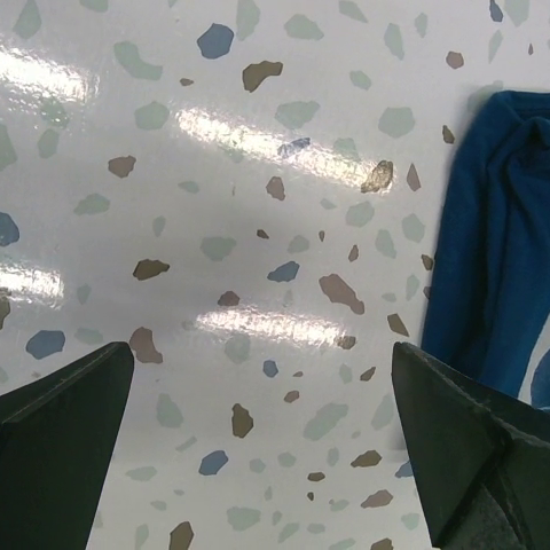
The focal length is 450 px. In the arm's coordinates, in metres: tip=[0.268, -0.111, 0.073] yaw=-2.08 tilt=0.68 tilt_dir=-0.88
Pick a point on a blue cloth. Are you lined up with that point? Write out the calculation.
Blue cloth: at (535, 309)
Spot straight below the gripper: (226, 303)
Error right in the image ≈ 0.144 m
Error up in the image ≈ -0.004 m
Image right, in the arm's axes = (cos(yaw), sin(yaw)) = (cos(-2.08), sin(-2.08)) = (-0.487, -0.873)
Image up, in the arm's axes = (-sin(yaw), cos(yaw)) = (0.873, -0.487)
Move = error right * image right + error up * image up = 0.144 * (-0.487, -0.873) + (-0.004) * (0.873, -0.487) = (-0.074, -0.124) m
Goal = tip + move = (0.268, -0.111) + (-0.074, -0.124) = (0.194, -0.235) m
Length of the move = sqrt((-0.074)^2 + (-0.124)^2) = 0.144 m
Lined up (within 0.02 m)? 0.144 >= 0.02, so no
